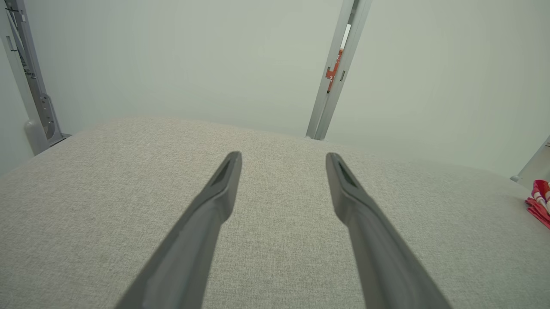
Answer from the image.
<question>Estimate the extra distance from the camera to the spot at (257, 76) compared with the spot at (87, 278). Measure in mm. Leave out the unit.</question>
<answer>533</answer>
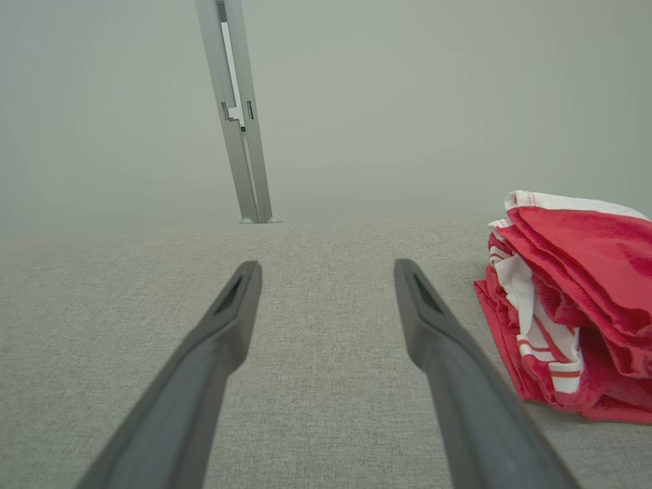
<question>Estimate the extra distance from the camera to the pale wall near (50, 115) compared with the folded red garment near (614, 305). Measure in mm. Leave out the unit.</question>
<answer>509</answer>
